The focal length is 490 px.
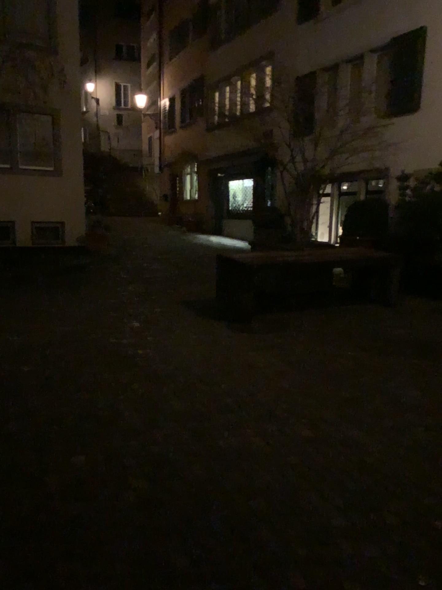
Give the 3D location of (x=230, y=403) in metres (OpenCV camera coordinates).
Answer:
(0.07, 0.84, 3.57)

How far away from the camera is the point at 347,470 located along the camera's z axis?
2.75m

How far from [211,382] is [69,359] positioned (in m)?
1.32

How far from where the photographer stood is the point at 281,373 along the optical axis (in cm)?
426

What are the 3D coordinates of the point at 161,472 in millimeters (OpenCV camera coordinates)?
(-319, 994, 2629)

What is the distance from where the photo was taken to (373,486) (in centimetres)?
261

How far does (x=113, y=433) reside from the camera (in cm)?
304

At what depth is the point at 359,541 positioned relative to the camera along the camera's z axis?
2164 millimetres

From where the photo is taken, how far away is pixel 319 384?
4.04 m

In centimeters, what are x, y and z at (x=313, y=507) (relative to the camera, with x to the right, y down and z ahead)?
(46, 107, 239)

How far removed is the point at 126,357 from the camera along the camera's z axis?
4.44 m

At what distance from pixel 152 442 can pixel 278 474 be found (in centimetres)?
79

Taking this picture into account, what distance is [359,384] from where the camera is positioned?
407 cm

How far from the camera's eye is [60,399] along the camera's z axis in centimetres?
350
